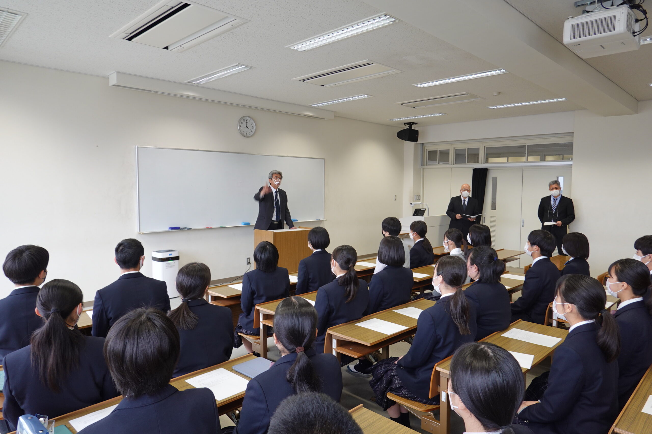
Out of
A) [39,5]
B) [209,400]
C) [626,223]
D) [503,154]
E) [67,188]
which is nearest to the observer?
[209,400]

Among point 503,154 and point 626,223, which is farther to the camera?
point 503,154

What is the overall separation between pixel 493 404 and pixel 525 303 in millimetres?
2747

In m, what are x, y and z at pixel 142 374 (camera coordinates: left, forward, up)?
(0.52, 1.14, -0.45)

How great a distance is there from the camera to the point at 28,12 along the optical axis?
131 inches

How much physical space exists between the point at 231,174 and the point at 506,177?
5772 millimetres

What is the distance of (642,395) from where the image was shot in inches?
73.4

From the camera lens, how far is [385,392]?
8.20 ft

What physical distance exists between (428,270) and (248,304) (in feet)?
7.22

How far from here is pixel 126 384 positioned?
1.15 m

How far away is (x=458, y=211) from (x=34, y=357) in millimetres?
6949

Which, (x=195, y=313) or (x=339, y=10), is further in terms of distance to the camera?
(x=339, y=10)

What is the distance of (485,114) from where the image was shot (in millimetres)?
7965

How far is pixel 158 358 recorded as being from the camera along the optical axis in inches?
45.8

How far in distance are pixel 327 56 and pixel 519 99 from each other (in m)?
3.77

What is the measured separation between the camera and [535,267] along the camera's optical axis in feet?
11.6

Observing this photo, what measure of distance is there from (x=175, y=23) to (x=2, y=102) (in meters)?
2.58

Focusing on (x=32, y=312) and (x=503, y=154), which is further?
(x=503, y=154)

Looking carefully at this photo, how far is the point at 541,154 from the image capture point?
8055 millimetres

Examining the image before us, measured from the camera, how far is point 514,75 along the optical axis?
5.09 meters

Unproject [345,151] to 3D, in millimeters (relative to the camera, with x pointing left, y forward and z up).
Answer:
(-416, 8461, 1384)

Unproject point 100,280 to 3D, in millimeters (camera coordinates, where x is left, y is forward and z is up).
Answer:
(3035, 5410, -854)

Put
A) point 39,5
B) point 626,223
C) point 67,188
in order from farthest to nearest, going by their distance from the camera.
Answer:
1. point 626,223
2. point 67,188
3. point 39,5
